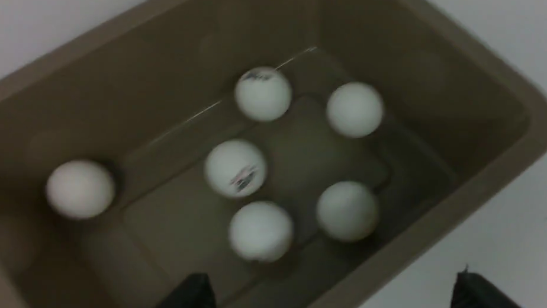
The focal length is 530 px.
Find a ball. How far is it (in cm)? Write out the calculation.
Position in the image: (354, 103)
Edges: (327, 110), (383, 110)
Span in pixels = 383 - 327 = 56 px
True span ≈ 3.8 cm
Depth = focal length · true span / span in pixels = 530 · 3.8 / 56 = 36.0 cm
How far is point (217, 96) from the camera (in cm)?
39.4
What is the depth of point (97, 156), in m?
0.360
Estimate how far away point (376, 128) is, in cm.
39.1
